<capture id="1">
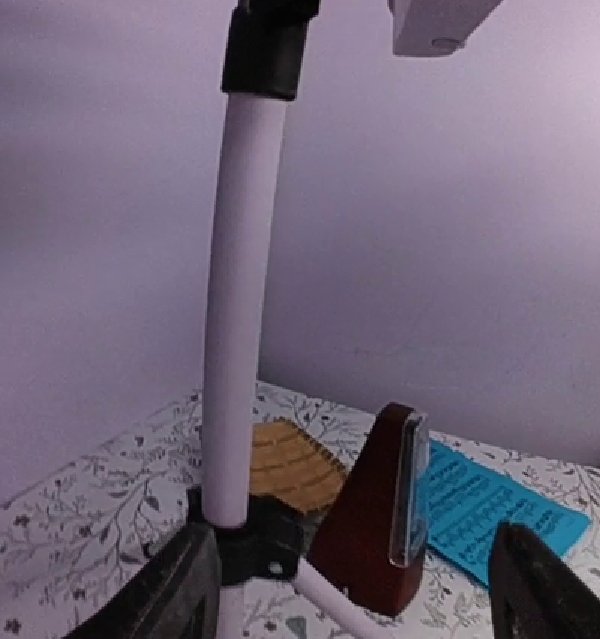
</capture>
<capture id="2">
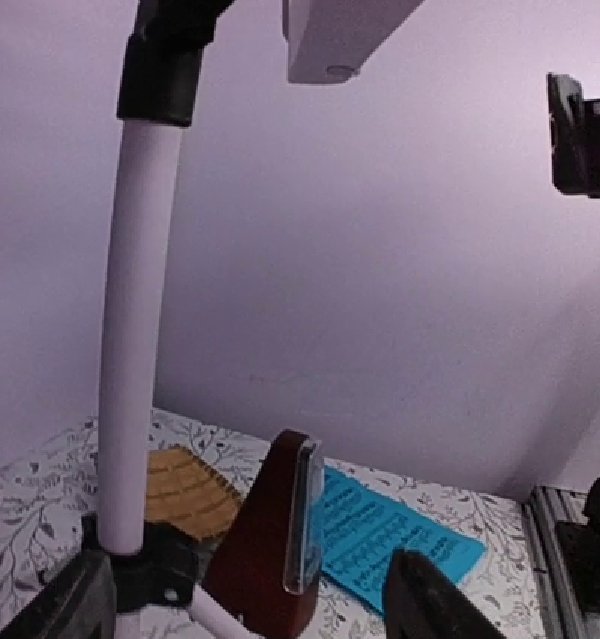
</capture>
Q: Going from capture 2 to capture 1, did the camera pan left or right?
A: Left.
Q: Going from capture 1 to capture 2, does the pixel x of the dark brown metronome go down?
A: Yes.
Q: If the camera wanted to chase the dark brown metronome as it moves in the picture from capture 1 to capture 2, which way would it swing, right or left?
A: Left.
